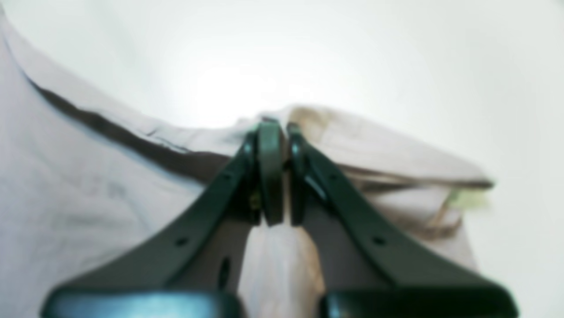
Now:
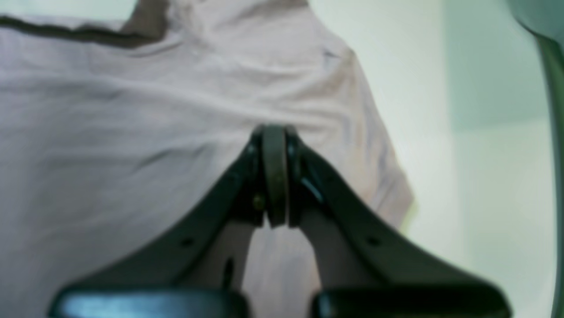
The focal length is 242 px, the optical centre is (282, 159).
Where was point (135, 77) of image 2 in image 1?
hidden
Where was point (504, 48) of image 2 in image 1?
out of view
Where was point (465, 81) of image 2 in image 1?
out of view
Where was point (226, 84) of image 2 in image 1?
hidden
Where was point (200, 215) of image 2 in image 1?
on the gripper
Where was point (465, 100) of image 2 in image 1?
out of view
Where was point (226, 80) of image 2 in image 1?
hidden
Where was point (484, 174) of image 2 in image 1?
out of view
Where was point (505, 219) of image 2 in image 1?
out of view
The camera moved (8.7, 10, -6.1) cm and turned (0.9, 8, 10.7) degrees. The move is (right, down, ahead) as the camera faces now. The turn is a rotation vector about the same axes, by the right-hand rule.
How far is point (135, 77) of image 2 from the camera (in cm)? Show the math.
In image 1: hidden, so can't triangulate
Estimated depth ≈ 23.5 cm
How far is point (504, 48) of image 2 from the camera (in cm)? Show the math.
In image 1: out of view, so can't triangulate
Estimated depth ≈ 26.4 cm
